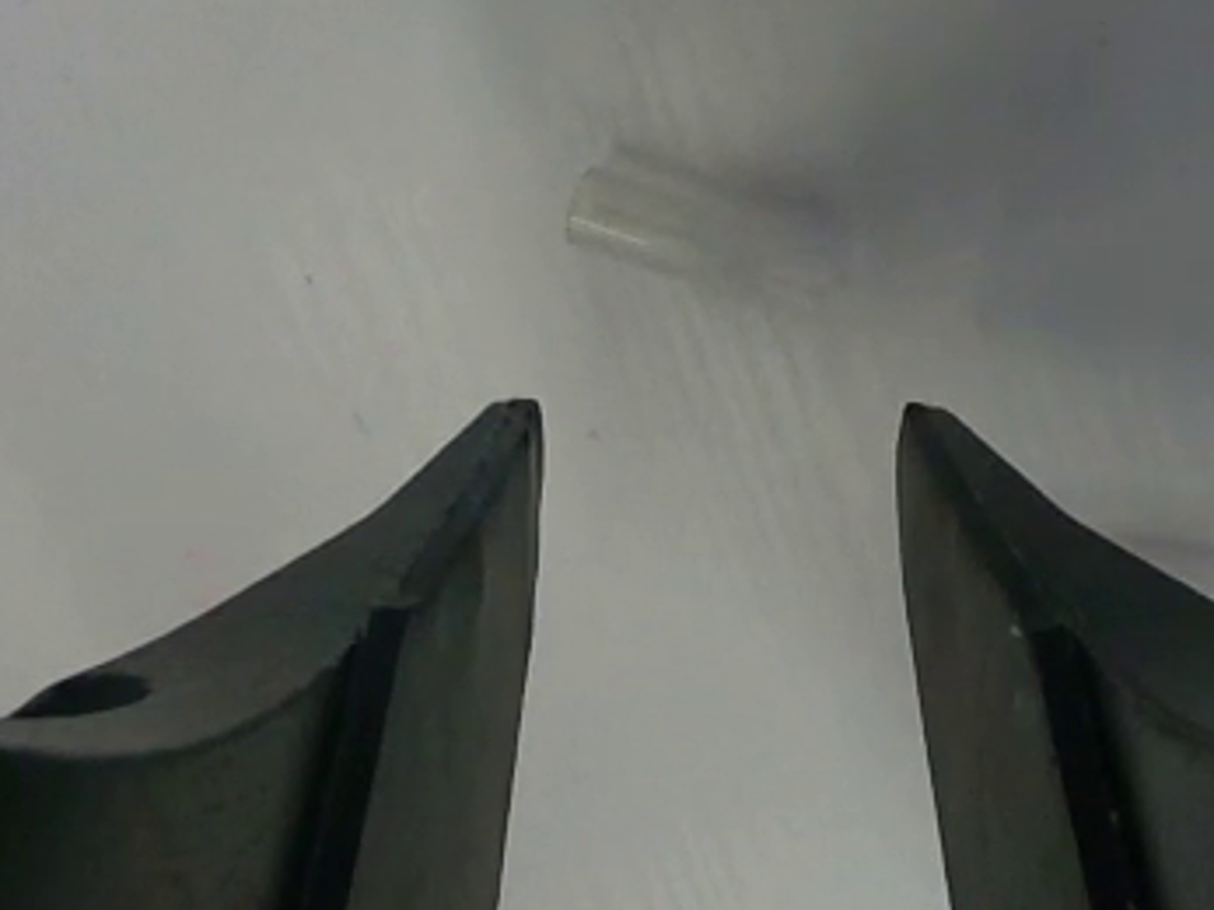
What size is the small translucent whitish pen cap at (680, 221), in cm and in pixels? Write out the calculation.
True span: about 3.6 cm
Endpoints: (575, 189), (849, 274)
Span in the image = sqrt((849 - 575)^2 + (274 - 189)^2) = 287 px
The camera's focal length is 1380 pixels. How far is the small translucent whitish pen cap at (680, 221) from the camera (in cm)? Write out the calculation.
Distance from the camera = focal length * true span / span in the image = 1380 * 3.6 / 287 = 17.3 cm
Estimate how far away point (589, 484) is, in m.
0.190
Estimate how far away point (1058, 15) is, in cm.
14.9
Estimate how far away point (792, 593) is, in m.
0.186
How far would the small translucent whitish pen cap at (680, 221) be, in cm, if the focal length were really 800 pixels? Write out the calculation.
Distance from the camera = focal length * true span / span in the image = 800 * 3.6 / 287 = 10.0 cm
